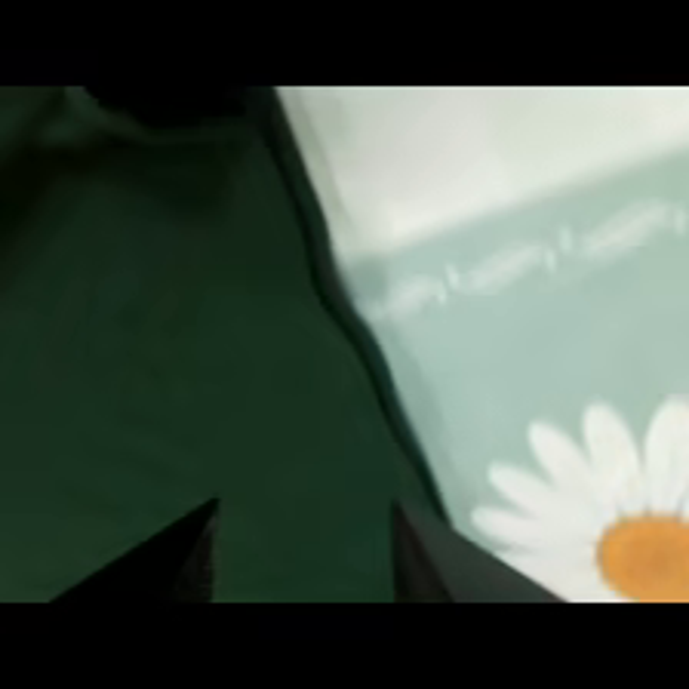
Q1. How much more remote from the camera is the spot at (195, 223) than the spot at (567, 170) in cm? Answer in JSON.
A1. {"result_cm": 4.3}

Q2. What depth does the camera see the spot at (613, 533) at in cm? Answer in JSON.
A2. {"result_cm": 24.4}

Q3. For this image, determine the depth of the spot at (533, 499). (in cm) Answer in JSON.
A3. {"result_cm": 25.2}

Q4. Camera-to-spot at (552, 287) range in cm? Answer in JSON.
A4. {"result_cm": 22.5}

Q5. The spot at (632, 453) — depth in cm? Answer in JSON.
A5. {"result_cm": 23.3}

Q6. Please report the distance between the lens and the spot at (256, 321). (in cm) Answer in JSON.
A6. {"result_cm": 26.2}

